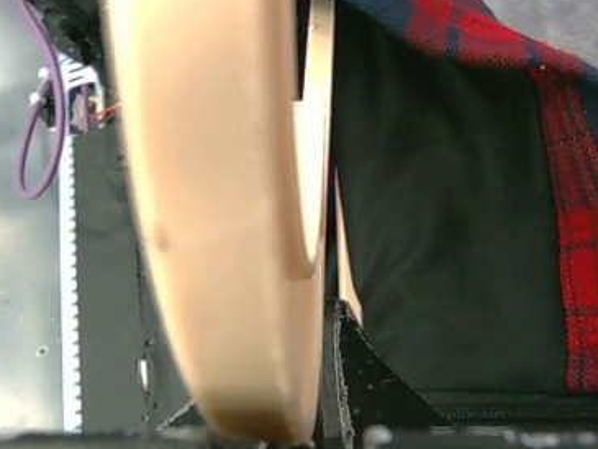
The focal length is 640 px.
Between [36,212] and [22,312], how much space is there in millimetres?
90

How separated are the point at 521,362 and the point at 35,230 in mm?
473

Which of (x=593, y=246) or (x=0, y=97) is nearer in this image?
(x=593, y=246)

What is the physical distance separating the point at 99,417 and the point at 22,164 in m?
0.24

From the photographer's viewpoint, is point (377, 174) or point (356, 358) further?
point (377, 174)

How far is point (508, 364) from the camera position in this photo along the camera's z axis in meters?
0.19

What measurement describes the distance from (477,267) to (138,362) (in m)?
0.35

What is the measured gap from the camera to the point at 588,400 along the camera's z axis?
0.17 m

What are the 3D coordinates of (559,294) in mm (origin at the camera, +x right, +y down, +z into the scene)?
(78, 21, 189)

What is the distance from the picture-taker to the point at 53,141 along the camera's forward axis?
593 mm

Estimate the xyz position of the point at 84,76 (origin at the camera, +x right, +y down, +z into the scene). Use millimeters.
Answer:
(-205, -142, 621)

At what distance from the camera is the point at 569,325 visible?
7.23 inches

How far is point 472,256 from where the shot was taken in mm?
206

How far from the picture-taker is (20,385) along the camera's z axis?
502 mm

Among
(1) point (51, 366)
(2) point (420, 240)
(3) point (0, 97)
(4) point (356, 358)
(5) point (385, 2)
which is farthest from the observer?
(3) point (0, 97)

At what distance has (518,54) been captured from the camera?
0.530ft

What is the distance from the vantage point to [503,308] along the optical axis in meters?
0.20

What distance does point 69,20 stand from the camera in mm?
470

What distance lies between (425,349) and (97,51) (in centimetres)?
39.8

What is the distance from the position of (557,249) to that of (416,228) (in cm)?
4.6

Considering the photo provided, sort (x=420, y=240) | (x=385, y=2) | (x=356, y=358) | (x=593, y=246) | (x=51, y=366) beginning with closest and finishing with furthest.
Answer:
(x=356, y=358) < (x=385, y=2) < (x=593, y=246) < (x=420, y=240) < (x=51, y=366)

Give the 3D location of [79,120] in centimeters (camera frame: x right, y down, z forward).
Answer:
(-20.3, -9.6, 59.9)

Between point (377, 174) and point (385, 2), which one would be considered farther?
point (377, 174)
